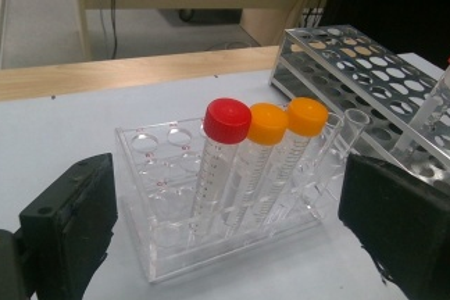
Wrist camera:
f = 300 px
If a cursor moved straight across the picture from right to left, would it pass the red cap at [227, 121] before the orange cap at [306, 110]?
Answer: no
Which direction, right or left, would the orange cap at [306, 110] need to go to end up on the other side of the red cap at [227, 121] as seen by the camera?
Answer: left
